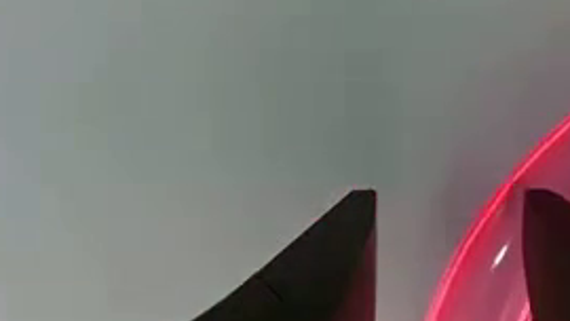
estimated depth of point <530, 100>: 10 cm.
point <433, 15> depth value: 10 cm.
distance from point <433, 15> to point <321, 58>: 2 cm.
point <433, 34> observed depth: 10 cm.
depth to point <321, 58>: 11 cm.
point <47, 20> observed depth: 12 cm.
